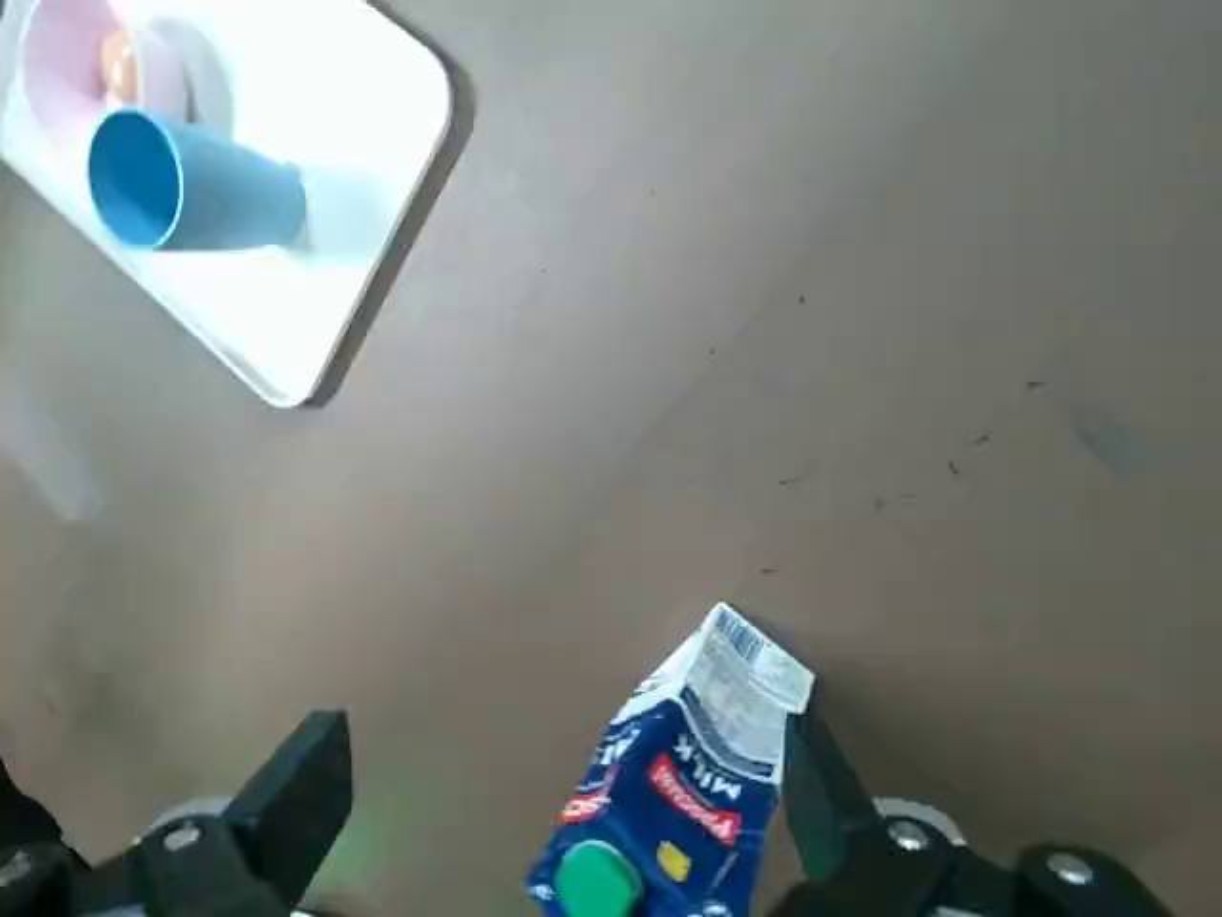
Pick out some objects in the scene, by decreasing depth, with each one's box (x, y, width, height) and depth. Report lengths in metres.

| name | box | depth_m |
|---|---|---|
| pink plastic cup | [19, 0, 170, 155] | 0.520 |
| white tray | [0, 0, 453, 407] | 0.469 |
| blue plastic cup | [88, 109, 219, 141] | 0.453 |
| blue milk carton | [527, 604, 286, 313] | 0.306 |

